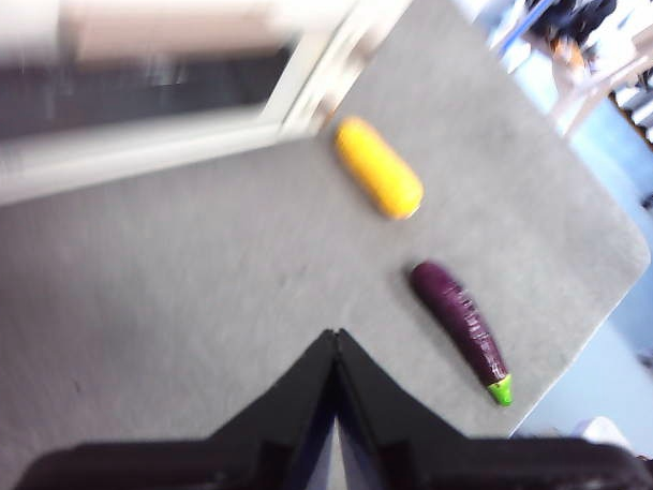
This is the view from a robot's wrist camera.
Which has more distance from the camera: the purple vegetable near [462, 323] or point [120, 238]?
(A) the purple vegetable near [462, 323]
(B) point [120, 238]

A

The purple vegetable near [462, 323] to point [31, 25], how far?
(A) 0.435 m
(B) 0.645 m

A

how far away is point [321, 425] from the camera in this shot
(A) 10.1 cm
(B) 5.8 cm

A

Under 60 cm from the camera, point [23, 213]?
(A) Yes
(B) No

A

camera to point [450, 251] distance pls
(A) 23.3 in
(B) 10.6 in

A

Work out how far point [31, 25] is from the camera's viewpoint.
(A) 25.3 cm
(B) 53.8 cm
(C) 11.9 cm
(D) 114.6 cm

A

